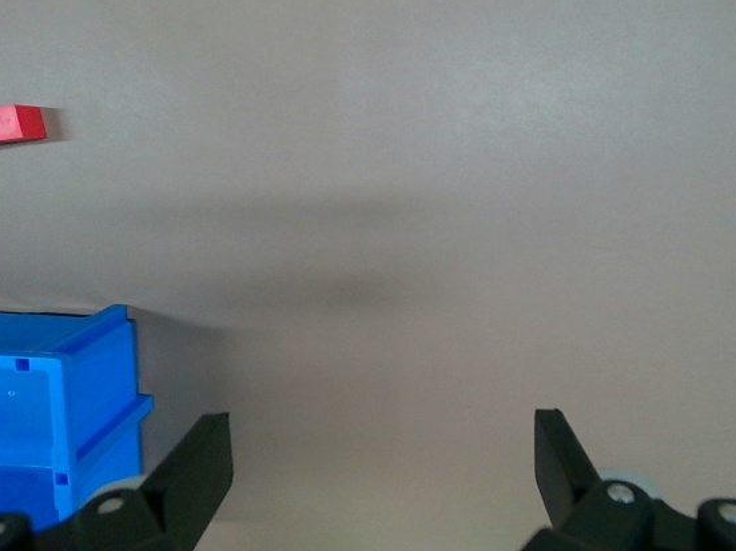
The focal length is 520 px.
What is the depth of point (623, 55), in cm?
53.6
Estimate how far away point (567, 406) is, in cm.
61.4
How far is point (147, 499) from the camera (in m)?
0.113
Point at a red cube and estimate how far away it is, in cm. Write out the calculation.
Pixel: (18, 123)
Edges: (13, 104), (17, 141)
Size in pixels = √((17 − 13)² + (141 − 104)²) = 37 px
Actual size ≈ 3.9 cm
Depth = focal length × actual size / size in pixels = 520 × 3.9 / 37 = 54.8 cm
